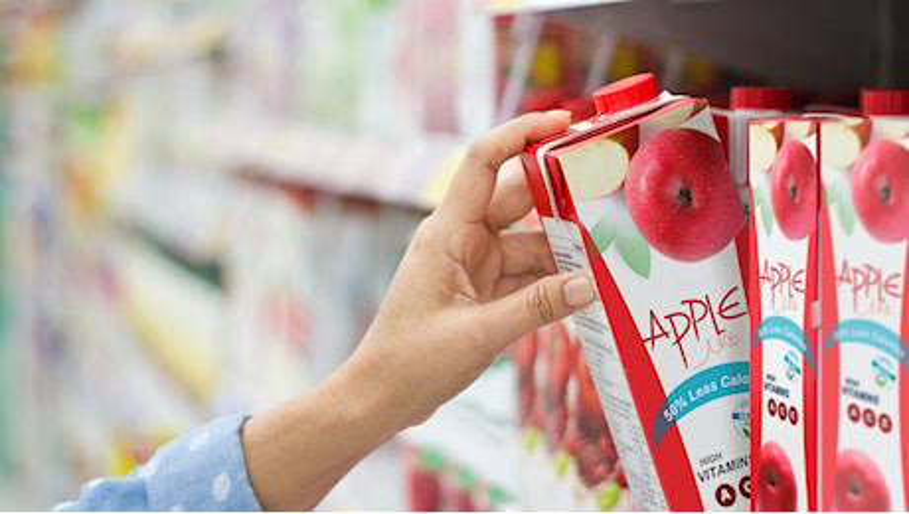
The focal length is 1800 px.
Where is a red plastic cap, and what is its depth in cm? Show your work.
Position in the image: (625, 93)
Opposite edges: (595, 103), (657, 84)
Size in pixels = √((657 − 595)² + (103 − 84)²) = 65 px
Physical size ≈ 2.9 cm
Depth = focal length × physical size ÷ size in pixels = 1800 × 2.9 ÷ 65 = 80.3 cm
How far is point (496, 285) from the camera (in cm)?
97.7
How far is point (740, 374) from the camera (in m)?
0.822
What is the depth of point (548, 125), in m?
0.851
